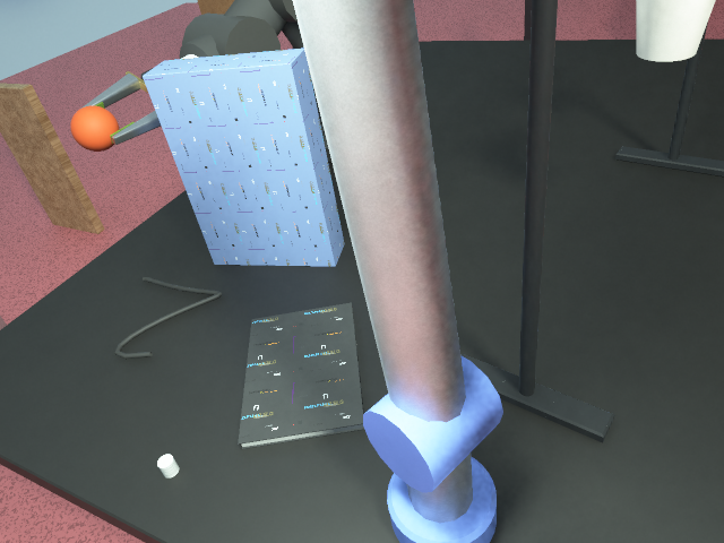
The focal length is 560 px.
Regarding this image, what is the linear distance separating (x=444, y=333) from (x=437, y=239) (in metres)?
0.063

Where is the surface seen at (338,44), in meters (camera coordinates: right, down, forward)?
(-0.010, -0.096, 0.237)

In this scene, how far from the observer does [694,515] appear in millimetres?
452

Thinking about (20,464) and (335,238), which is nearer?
(20,464)

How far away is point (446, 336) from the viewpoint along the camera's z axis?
0.336m

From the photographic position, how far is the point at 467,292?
2.316ft

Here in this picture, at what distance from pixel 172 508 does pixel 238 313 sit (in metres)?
0.270

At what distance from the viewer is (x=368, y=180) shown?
0.272 meters

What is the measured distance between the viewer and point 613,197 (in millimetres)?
825

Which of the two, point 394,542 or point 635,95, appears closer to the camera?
point 394,542

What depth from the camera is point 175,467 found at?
0.553m

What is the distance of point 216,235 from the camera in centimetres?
80.1

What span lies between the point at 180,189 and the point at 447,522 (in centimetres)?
230.0

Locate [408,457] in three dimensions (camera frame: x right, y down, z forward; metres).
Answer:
(0.031, 0.124, 0.375)

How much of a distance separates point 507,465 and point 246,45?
670 millimetres

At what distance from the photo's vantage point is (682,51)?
535 mm

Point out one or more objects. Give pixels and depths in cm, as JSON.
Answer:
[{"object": "cap", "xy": [167, 466], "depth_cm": 54.3}, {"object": "book", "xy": [301, 378], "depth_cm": 61.8}, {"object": "box", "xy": [251, 156], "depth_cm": 70.5}]

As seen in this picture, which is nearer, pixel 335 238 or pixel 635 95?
pixel 335 238
